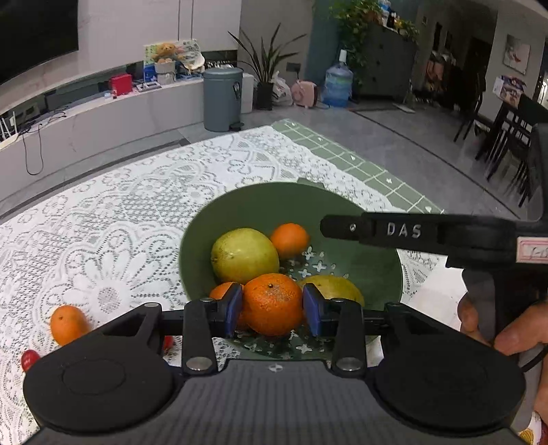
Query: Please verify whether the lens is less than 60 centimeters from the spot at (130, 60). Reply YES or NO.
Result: NO
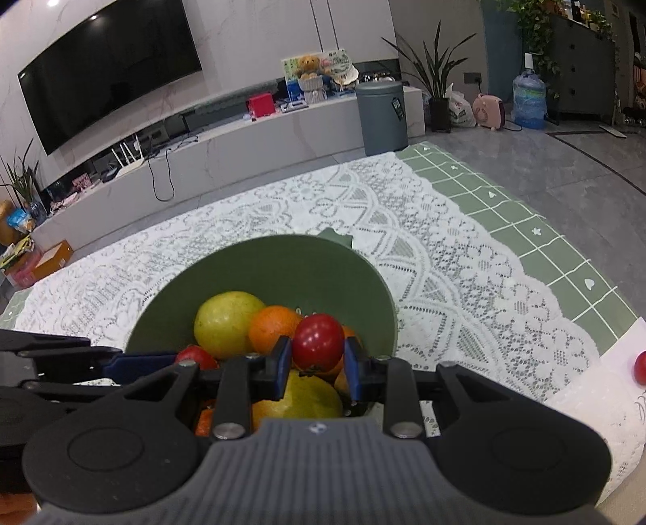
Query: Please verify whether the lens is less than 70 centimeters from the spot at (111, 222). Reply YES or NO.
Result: NO
